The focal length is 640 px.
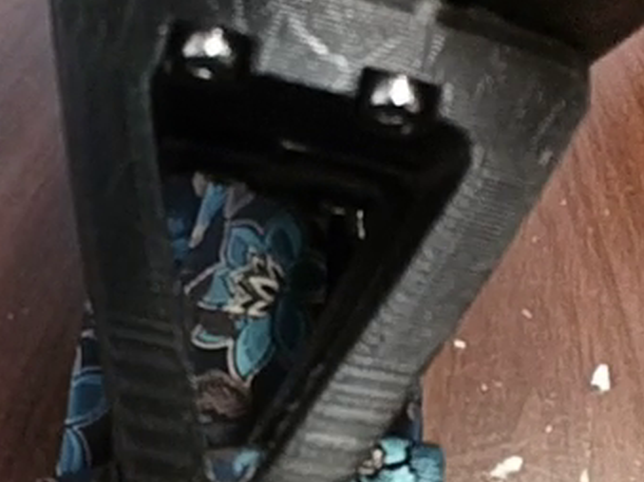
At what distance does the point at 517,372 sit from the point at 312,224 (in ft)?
0.185

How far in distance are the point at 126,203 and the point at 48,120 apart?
139 millimetres

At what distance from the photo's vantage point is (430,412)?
0.399 ft

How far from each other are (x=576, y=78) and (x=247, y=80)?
0.038m

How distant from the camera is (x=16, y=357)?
0.122 m

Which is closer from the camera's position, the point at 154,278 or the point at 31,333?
the point at 154,278

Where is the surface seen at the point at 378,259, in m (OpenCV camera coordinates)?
(0.007, 0.002, 0.074)

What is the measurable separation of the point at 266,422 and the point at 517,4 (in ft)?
0.182

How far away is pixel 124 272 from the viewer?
63 mm

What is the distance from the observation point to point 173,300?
0.064 m

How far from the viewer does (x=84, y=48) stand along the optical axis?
0.060m

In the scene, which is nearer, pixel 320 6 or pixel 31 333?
pixel 320 6

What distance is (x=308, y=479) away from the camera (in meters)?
0.068

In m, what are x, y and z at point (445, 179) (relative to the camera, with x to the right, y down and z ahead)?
(0.014, -0.007, 0.072)

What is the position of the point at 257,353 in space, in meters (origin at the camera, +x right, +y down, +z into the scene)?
(-0.010, 0.017, 0.097)

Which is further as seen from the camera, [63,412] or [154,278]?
[63,412]

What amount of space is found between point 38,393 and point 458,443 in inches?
3.29

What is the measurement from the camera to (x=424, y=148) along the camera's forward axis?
2.89 inches

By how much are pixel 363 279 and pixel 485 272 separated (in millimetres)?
14

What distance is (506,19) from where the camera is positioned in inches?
2.66

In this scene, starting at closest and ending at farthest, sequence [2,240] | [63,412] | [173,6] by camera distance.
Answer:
[173,6] < [63,412] < [2,240]

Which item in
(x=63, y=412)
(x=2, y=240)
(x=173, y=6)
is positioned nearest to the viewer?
(x=173, y=6)

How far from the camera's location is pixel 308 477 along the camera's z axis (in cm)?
6.8
